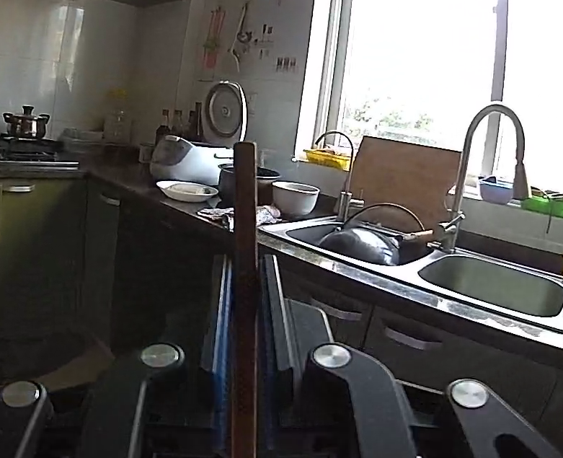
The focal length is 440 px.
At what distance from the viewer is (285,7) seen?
1.647m

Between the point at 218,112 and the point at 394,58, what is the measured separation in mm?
728

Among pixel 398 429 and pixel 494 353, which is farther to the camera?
pixel 494 353

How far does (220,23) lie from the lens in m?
1.879

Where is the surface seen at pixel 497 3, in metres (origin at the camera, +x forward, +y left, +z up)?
(1.215, -0.742, 0.714)

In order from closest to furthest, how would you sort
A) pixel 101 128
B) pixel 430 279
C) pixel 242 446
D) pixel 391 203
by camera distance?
pixel 242 446
pixel 430 279
pixel 391 203
pixel 101 128

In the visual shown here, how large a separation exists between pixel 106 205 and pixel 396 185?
102.9cm

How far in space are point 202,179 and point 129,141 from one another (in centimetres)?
95.0

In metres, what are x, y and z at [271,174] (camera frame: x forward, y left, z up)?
(1.469, 0.033, 0.179)

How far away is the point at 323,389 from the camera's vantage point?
0.081 metres

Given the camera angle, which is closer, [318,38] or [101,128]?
[318,38]

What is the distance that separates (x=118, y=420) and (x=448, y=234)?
1188mm

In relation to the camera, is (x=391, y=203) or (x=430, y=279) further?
(x=391, y=203)

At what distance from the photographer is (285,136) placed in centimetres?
171.1

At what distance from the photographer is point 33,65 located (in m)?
1.796

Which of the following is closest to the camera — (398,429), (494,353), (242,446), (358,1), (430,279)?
(398,429)

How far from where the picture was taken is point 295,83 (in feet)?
5.440

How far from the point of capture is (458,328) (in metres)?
0.754

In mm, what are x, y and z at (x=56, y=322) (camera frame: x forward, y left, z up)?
(1723, 956, -433)

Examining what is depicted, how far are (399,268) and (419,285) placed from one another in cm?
9.5

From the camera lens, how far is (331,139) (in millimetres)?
1739

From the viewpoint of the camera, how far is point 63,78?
1.941 metres

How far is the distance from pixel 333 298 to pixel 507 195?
2.130ft
